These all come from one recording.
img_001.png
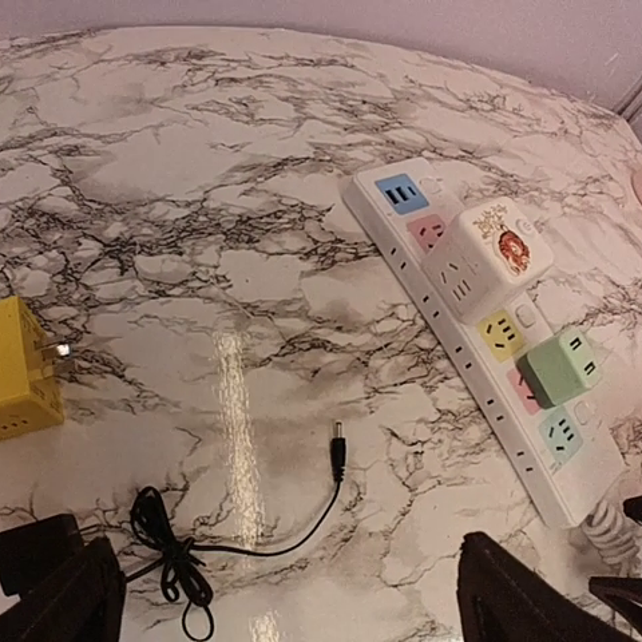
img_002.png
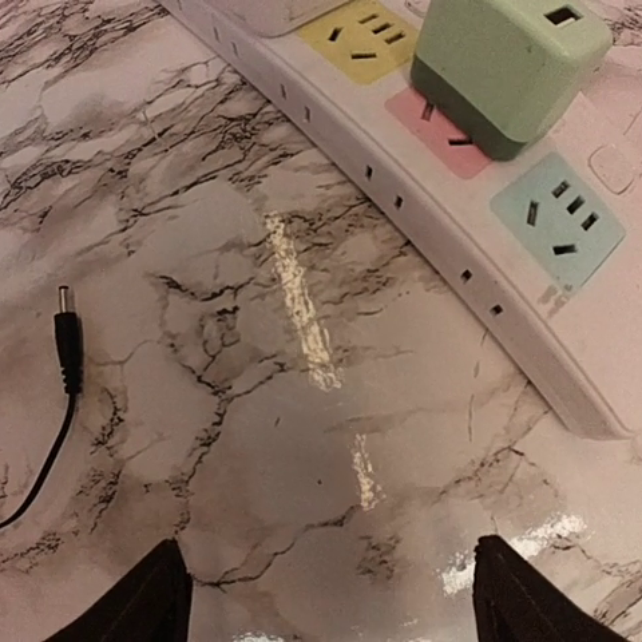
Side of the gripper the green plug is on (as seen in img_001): right
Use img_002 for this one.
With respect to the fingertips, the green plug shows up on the right side of the frame.
